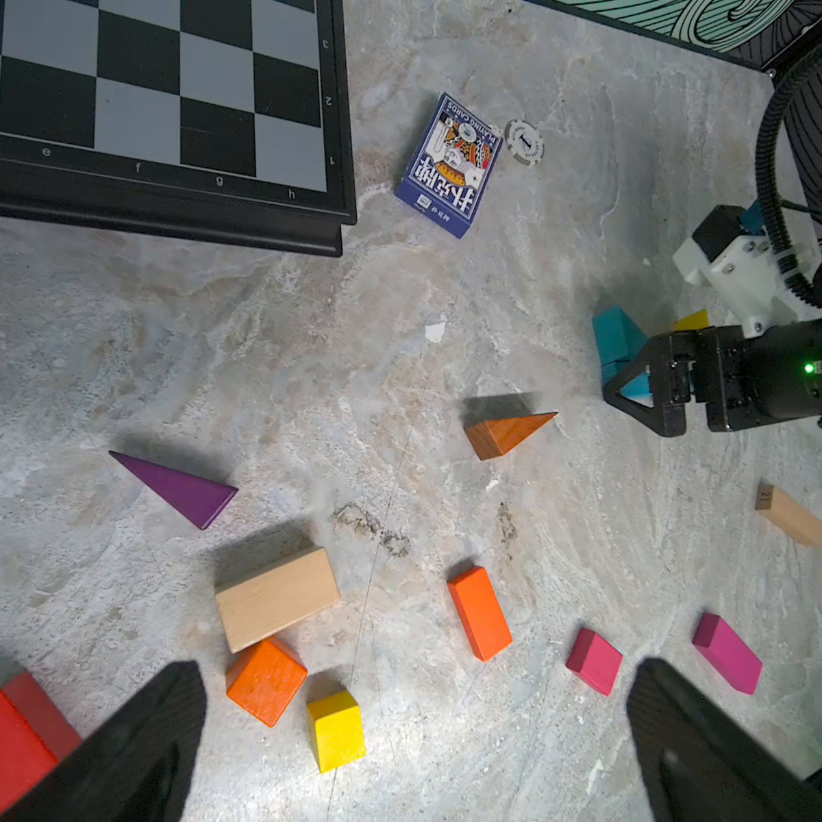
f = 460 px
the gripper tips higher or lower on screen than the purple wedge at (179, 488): lower
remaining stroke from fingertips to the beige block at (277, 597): 11.1 cm
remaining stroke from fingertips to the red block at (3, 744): 5.0 cm
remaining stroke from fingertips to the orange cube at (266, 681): 8.8 cm
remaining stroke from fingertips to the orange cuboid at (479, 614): 15.0 cm
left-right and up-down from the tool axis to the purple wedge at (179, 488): left: 11.6 cm, down: 4.5 cm
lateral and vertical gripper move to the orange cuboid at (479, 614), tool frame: right: 4.3 cm, down: 15.1 cm
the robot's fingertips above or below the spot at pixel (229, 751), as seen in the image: above
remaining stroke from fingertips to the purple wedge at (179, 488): 12.9 cm
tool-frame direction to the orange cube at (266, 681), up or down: down
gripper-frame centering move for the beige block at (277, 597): left: 7.0 cm, down: 9.7 cm
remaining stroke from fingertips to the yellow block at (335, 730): 8.5 cm
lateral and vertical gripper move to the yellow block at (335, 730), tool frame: left: 4.0 cm, down: 15.8 cm
